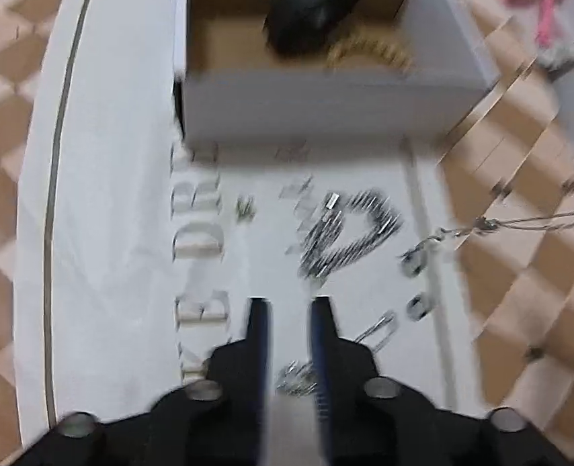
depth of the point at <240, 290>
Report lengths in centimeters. roughly 21.8 centimetres
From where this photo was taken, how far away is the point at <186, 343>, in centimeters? roughly 20.4 centimetres
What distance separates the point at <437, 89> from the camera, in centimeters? roughly 20.8 centimetres
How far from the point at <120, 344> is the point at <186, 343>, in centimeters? roughly 3.5 centimetres
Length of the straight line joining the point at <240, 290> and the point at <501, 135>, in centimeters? roughly 23.1 centimetres
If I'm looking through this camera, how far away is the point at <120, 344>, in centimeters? roughly 19.7 centimetres
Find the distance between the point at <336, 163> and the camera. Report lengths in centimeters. roughly 25.2 centimetres
